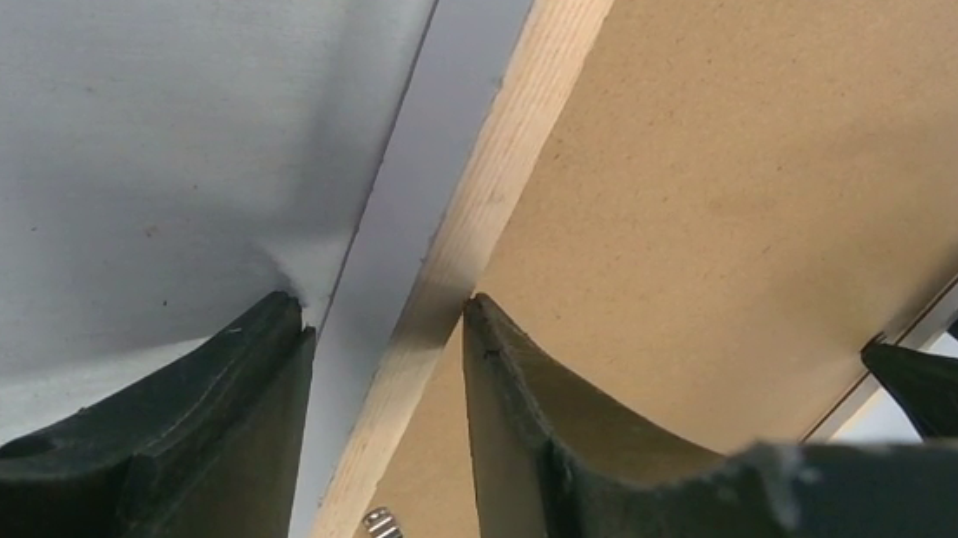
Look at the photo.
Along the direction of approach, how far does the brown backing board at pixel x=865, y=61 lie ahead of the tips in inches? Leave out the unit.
2.3
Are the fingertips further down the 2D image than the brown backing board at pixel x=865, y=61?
yes
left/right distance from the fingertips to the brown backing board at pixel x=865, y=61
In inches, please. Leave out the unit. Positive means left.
-4.4
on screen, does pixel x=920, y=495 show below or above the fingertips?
below
